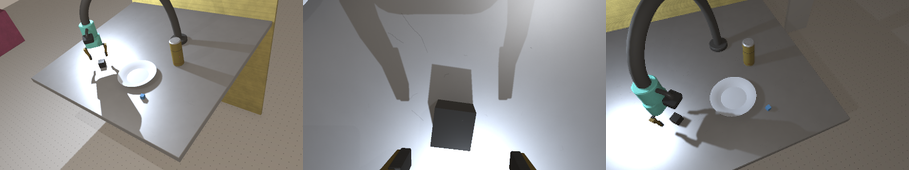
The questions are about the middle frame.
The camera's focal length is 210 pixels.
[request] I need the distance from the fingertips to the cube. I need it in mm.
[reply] about 26 millimeters
